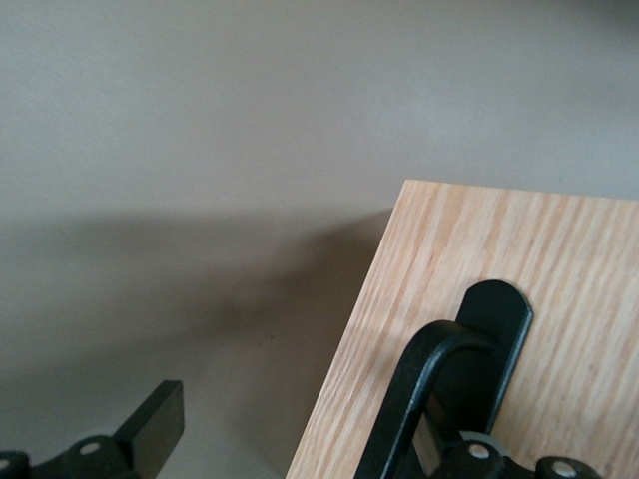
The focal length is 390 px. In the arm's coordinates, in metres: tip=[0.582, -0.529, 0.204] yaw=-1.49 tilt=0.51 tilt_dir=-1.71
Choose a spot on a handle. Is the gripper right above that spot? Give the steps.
Handle: pixel (423, 389)
Where the gripper would land: (196, 253)
Offset right in the image ≈ 0.027 m
Offset up in the image ≈ 0.011 m (measured in the arm's xy plane; from this camera angle, the point appears below the landing spot)
Image right, in the arm's axes = (cos(yaw), sin(yaw)) = (cos(-1.49), sin(-1.49)) = (0.081, -0.997)
Image up, in the arm's axes = (-sin(yaw), cos(yaw)) = (0.997, 0.081)
Move = offset right * image right + offset up * image up = 0.027 * (0.081, -0.997) + 0.011 * (0.997, 0.081) = (0.013, -0.026) m
Target = tip + move = (0.582, -0.529) + (0.013, -0.026) = (0.595, -0.555) m
Distance to move = sqrt(0.013^2 + (-0.026)^2) = 0.029 m
Lined up (within 0.02 m)? 0.029 >= 0.02, so no
